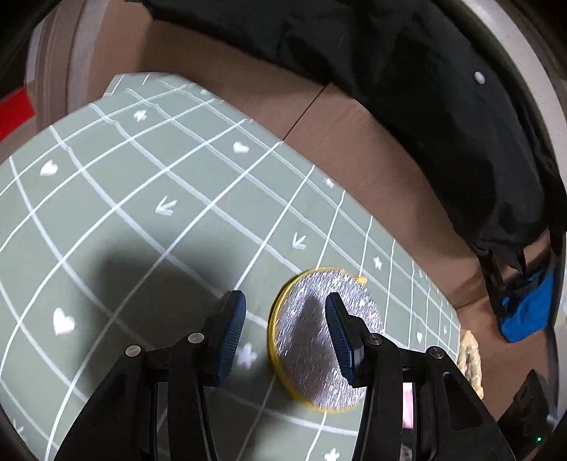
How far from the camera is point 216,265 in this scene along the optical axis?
126 mm

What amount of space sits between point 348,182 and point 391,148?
69 millimetres

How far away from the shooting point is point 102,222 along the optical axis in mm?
94

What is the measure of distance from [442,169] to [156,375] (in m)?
0.28

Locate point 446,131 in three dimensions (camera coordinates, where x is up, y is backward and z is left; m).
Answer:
(0.102, -0.144, -0.153)

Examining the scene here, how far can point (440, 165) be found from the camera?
0.18 meters

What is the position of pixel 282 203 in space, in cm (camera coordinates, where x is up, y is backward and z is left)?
(3.1, -18.4, 0.1)

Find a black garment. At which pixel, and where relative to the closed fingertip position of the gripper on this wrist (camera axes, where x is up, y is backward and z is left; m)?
[425, 89], offset (0.172, -0.001, -0.129)

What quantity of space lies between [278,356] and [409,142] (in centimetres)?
23.5

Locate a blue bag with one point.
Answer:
(528, 309)

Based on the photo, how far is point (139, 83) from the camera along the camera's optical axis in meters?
0.16

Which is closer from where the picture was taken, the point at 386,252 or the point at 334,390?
the point at 334,390

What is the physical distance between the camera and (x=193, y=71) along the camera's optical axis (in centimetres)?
20.7

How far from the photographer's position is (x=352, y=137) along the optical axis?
0.705 feet

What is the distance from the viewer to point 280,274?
0.15 m

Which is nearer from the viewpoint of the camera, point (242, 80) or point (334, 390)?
point (334, 390)

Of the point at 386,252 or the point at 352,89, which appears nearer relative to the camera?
the point at 352,89

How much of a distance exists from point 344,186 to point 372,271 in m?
0.11

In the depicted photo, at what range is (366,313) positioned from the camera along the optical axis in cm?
16.5
